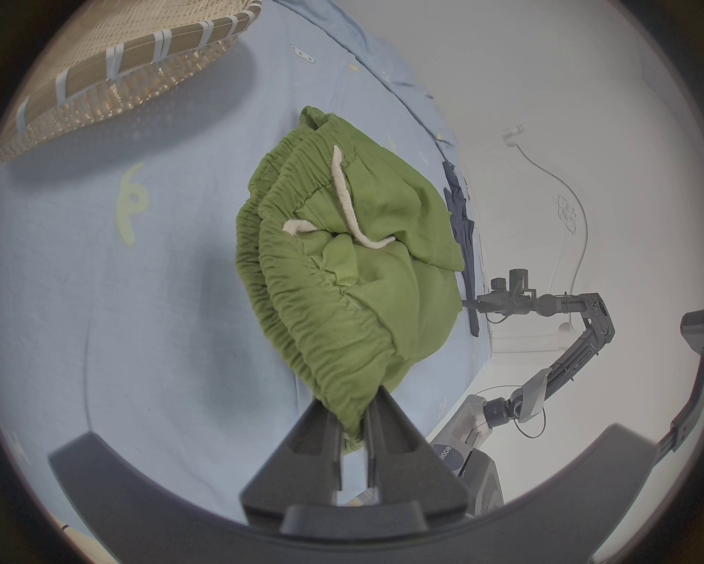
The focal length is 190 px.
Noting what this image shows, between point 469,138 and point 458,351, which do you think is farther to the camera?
point 469,138

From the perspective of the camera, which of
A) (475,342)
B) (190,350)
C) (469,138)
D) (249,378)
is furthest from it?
(469,138)

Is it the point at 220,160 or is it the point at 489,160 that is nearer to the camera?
the point at 220,160

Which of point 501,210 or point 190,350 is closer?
point 190,350

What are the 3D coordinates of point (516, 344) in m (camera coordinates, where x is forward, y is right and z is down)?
(0.740, 0.825, 0.315)

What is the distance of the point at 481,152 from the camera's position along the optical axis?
0.994m

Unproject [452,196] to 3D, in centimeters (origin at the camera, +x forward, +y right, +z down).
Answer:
(61.7, 37.0, -31.4)

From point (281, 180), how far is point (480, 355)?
881 mm

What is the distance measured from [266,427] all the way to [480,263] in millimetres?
1109

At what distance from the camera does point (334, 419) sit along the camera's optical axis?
0.064 meters

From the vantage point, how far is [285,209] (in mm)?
98

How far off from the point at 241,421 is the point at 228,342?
0.055m

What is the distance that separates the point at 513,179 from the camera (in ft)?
2.743

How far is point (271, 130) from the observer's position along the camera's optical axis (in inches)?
5.56

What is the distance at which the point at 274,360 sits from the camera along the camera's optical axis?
124 mm

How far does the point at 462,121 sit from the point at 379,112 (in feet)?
4.857

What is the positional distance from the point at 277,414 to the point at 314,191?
0.506 feet

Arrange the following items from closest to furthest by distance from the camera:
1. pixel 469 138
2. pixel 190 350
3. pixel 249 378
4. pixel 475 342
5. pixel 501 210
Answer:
pixel 190 350 < pixel 249 378 < pixel 475 342 < pixel 501 210 < pixel 469 138

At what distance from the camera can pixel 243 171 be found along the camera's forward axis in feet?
0.403

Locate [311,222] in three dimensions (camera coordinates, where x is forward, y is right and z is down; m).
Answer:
(0.113, -0.025, -0.037)

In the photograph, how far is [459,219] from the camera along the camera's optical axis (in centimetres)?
60.8

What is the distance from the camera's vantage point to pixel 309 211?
0.361 ft

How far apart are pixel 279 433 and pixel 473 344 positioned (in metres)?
0.673
